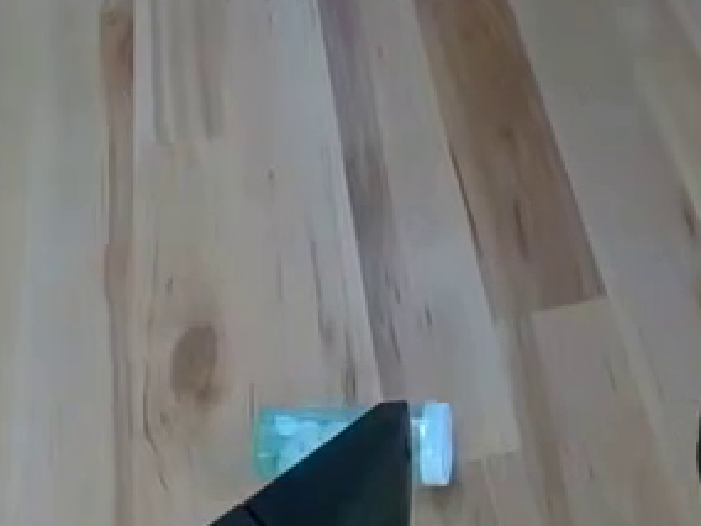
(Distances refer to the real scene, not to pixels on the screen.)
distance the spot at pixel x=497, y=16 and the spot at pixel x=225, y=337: 19.0cm
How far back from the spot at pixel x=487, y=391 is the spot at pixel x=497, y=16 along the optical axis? 9.2cm
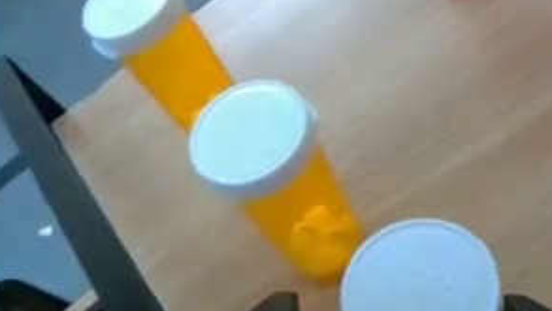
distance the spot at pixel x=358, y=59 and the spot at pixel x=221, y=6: 7.1cm
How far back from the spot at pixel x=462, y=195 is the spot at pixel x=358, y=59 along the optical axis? 4.3cm
